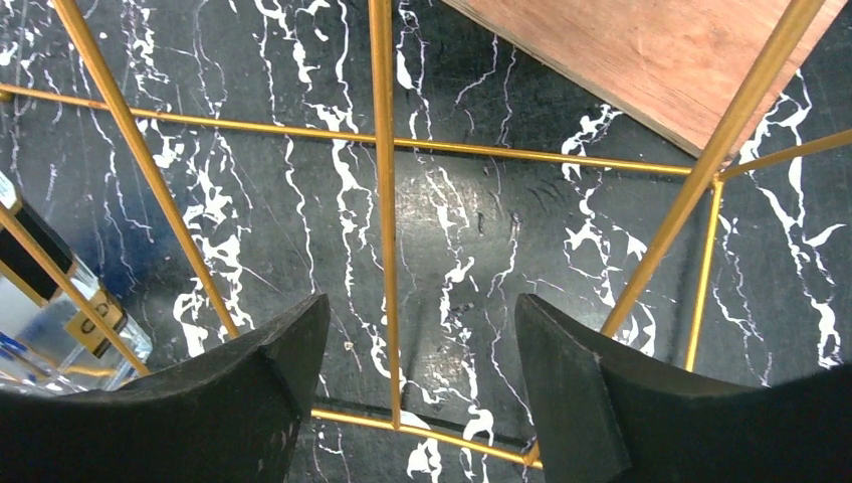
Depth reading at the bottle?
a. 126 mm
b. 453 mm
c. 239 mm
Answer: c.
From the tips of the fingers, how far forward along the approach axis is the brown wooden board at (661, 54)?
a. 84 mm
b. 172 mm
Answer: b.
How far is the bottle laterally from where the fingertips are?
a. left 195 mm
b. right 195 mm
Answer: a.
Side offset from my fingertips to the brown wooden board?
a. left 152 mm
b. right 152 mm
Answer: b.
